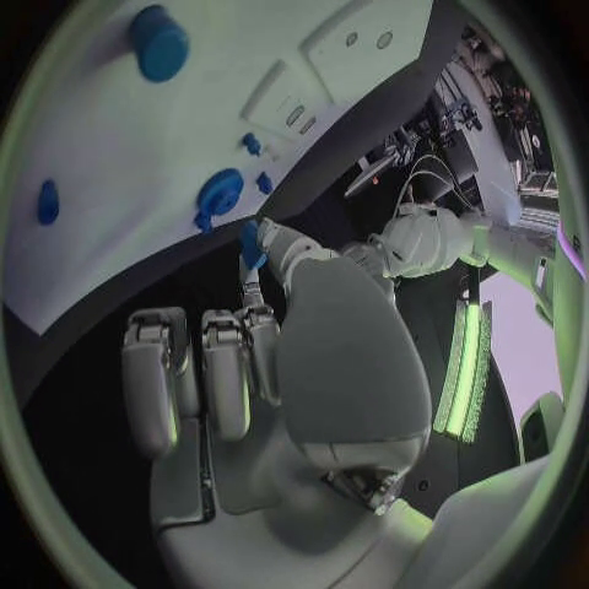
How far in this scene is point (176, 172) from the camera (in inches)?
4.21

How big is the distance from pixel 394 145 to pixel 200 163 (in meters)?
1.706

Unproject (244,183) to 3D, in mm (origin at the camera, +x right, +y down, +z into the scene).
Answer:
(-64, -127, 211)

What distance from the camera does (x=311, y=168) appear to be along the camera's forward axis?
32.9 cm

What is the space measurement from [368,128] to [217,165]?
357 mm

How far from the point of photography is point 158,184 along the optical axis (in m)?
0.102

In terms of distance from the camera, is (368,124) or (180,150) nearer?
(180,150)

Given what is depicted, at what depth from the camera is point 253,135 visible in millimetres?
135

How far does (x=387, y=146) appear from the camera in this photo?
1141 mm

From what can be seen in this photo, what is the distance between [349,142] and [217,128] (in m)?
0.337

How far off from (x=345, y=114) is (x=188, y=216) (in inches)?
10.24

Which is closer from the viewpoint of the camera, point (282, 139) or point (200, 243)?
point (282, 139)

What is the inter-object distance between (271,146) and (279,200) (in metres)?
0.219

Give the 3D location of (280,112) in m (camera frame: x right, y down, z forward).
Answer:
(-0.009, -0.139, 0.121)

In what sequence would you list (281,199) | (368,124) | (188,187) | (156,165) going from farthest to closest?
(281,199), (368,124), (188,187), (156,165)

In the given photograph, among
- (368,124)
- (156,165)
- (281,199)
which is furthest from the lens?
(281,199)

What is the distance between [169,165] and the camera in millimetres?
95

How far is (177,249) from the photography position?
0.743 feet

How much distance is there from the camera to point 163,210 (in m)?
0.131

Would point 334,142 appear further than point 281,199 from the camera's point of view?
No

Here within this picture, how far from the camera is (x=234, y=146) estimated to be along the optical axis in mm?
135

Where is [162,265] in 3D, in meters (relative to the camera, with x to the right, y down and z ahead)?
(-0.212, -0.038, 0.225)
